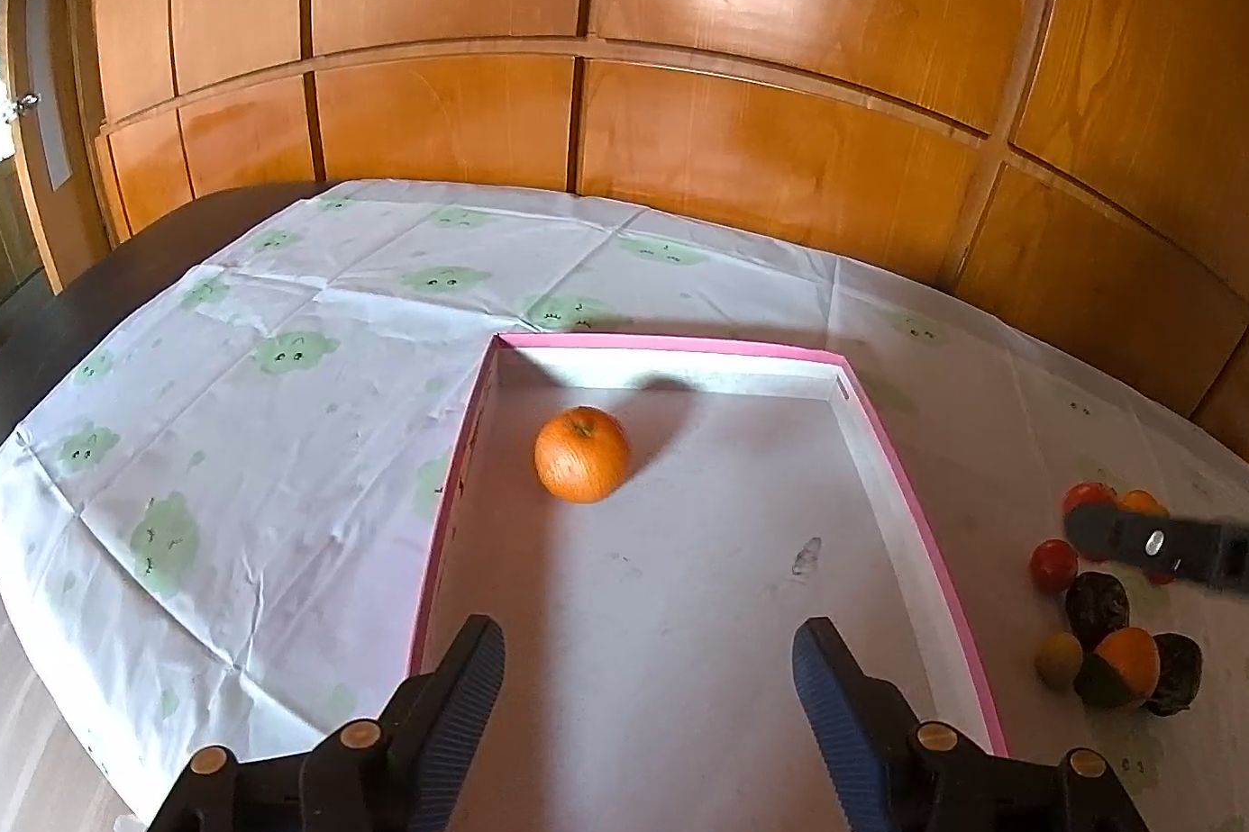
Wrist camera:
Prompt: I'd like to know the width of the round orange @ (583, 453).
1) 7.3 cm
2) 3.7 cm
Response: 2) 3.7 cm

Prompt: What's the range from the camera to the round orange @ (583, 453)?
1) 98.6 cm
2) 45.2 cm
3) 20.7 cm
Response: 3) 20.7 cm

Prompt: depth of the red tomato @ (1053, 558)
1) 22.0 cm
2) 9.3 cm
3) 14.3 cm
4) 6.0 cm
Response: 1) 22.0 cm

